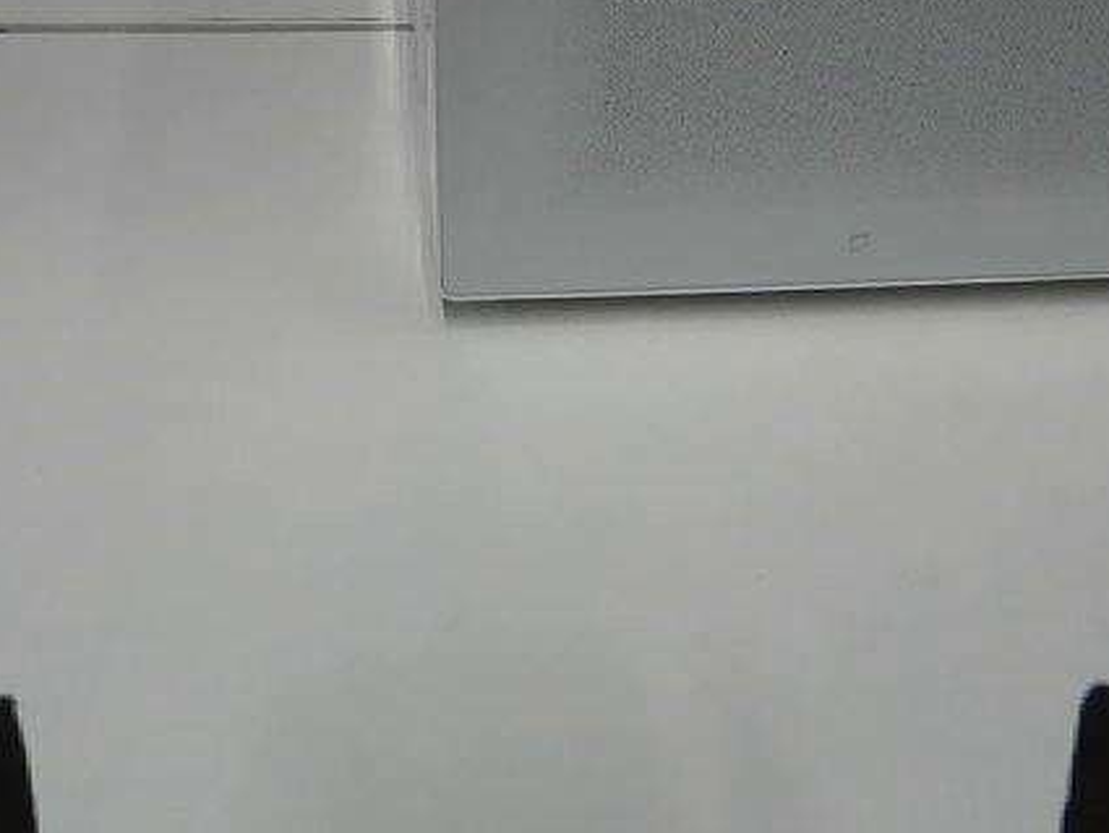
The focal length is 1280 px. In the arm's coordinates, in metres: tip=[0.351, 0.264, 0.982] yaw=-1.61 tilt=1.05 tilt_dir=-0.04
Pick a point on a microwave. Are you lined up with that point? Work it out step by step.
Microwave: pixel (901, 90)
Where the gripper would land if it went straight down: below the image
Gap right in the image ≈ 0.129 m
Gap up in the image ≈ 0.353 m
Image right, in the arm's axes = (cos(yaw), sin(yaw)) = (cos(-1.61), sin(-1.61)) = (-0.039, -0.999)
Image up, in the arm's axes = (-sin(yaw), cos(yaw)) = (0.999, -0.039)
Move = gap right · image right + gap up · image up = 0.129 · (-0.039, -0.999) + 0.353 · (0.999, -0.039) = (0.348, -0.143) m
Goal = tip + move = (0.351, 0.264) + (0.348, -0.143) = (0.699, 0.121) m
Length of the move = √(0.348² + (-0.143)²) = 0.376 m
Lined up (within 0.02 m)? 0.376 ≥ 0.02, so no
